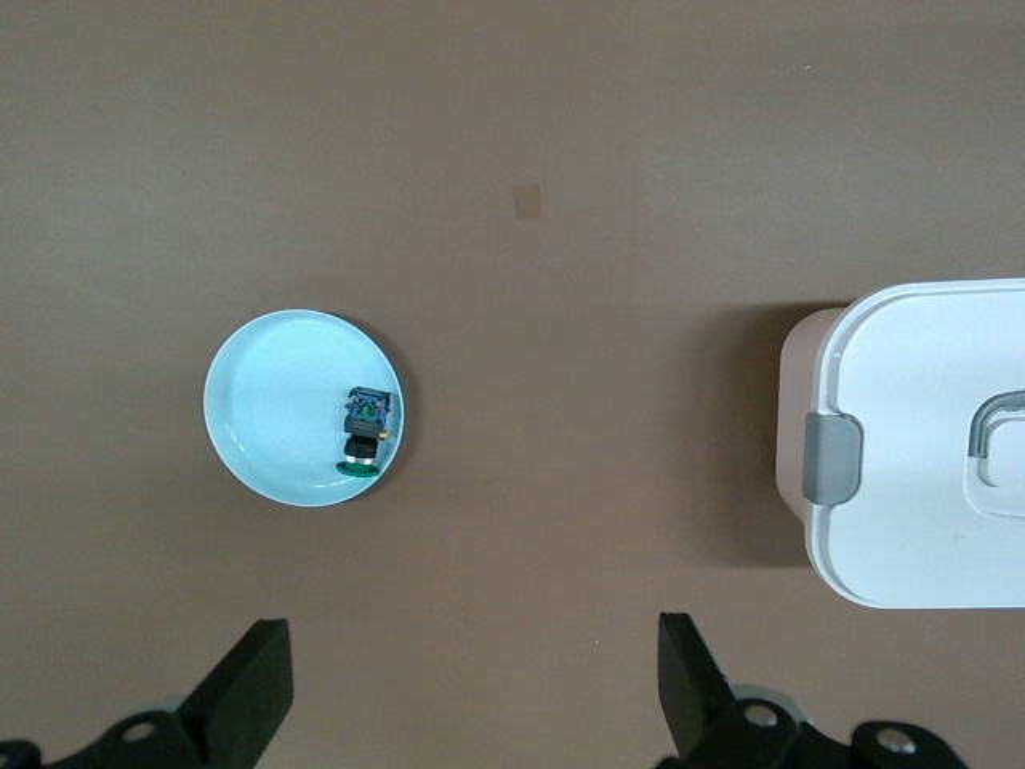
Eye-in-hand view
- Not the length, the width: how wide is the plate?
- Edge to edge, the plate spans 18.3 cm.
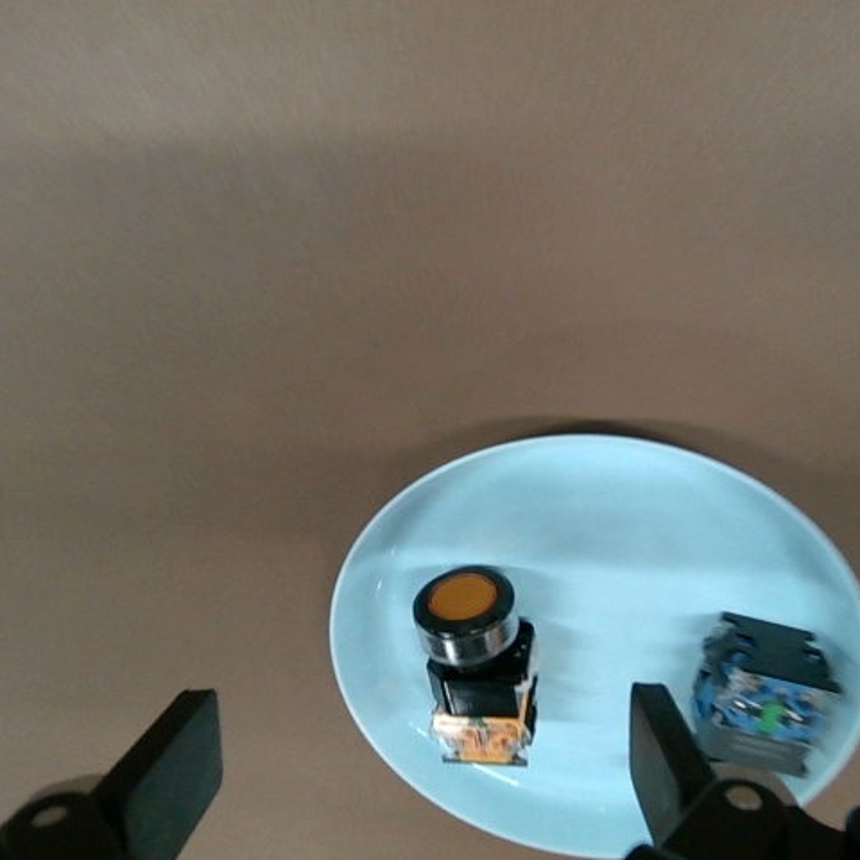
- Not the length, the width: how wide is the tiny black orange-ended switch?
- Edge to edge, the tiny black orange-ended switch spans 3.6 cm.
